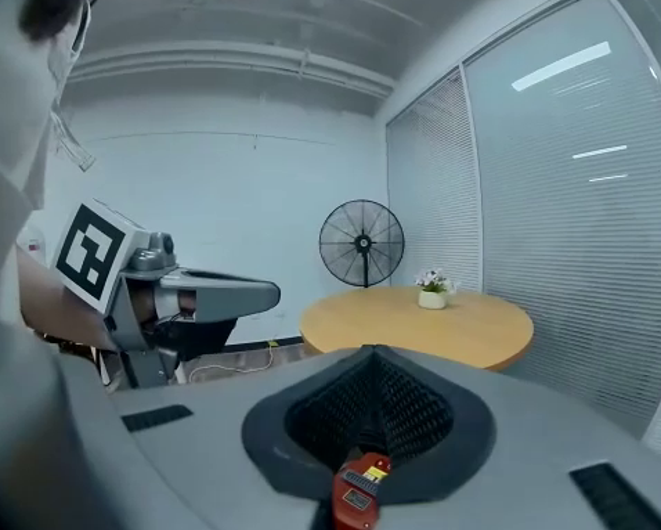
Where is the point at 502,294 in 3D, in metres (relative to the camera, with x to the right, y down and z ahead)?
(0.969, 0.194, 0.939)

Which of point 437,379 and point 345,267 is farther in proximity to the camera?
point 345,267

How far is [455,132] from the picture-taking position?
1.124m

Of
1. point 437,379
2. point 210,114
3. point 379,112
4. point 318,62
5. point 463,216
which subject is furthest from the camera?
point 379,112

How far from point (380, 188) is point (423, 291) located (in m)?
1.584

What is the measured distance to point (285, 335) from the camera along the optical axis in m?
2.181

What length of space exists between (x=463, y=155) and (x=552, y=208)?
0.698m

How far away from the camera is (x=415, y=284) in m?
1.756

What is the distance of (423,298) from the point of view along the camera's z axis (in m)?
0.886

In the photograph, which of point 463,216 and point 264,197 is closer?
point 463,216

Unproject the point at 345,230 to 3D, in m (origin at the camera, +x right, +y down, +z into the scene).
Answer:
(0.130, -0.320, 1.913)

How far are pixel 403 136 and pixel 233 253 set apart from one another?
2003 millimetres

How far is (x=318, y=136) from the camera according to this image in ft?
6.649

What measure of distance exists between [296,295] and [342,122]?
198.2 centimetres

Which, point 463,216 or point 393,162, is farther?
point 393,162

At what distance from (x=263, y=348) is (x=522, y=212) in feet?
7.925

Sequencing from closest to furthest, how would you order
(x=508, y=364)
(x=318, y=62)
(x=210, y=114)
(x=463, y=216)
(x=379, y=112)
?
1. (x=508, y=364)
2. (x=463, y=216)
3. (x=318, y=62)
4. (x=210, y=114)
5. (x=379, y=112)

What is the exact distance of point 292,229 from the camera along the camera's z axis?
207.4 centimetres

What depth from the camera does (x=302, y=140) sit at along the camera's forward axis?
199.3 centimetres

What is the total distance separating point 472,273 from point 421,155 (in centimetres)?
108.3

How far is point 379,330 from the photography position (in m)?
0.719

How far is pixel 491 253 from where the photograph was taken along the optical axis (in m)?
0.995

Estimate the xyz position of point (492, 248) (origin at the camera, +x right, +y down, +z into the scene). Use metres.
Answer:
(0.943, -0.080, 0.982)
